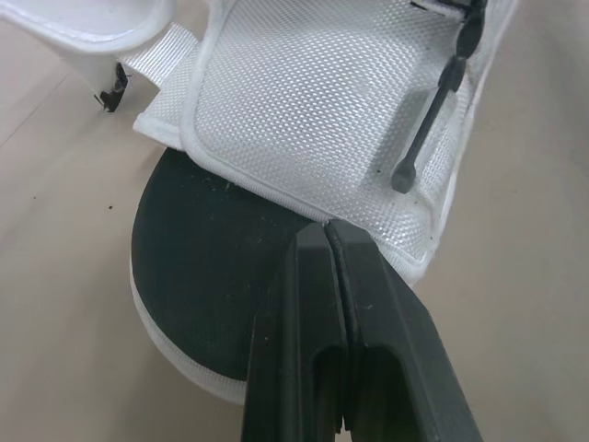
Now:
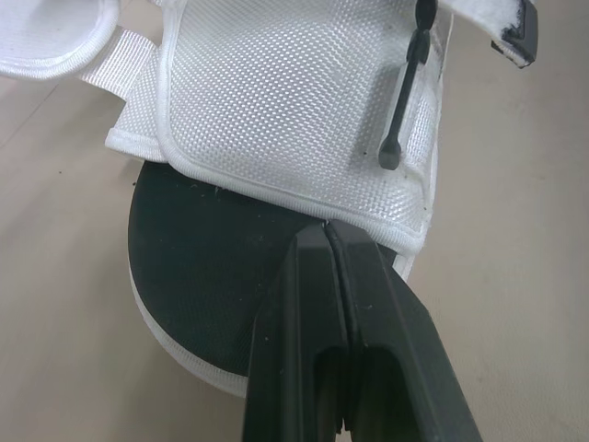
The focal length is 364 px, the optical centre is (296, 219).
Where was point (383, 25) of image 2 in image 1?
moved
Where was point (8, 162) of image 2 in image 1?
out of view
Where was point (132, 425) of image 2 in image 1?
out of view
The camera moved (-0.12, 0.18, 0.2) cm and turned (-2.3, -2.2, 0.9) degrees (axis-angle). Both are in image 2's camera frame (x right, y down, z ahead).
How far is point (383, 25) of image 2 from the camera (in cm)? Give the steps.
Same point in image 1: it moved, so can't triangulate
Depth ≈ 9.2 cm
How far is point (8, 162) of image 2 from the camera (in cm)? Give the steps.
Same point in image 1: out of view, so can't triangulate
Depth ≈ 19.2 cm
